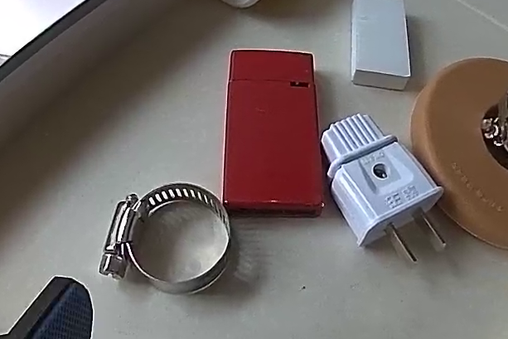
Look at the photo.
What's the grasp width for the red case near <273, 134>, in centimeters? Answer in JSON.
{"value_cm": 3.3}
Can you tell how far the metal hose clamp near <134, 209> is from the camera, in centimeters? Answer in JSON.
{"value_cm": 15.8}
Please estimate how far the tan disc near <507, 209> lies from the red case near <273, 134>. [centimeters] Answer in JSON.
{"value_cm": 8.8}
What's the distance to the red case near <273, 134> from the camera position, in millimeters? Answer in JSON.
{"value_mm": 180}
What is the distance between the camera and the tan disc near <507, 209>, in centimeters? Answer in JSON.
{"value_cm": 17.1}
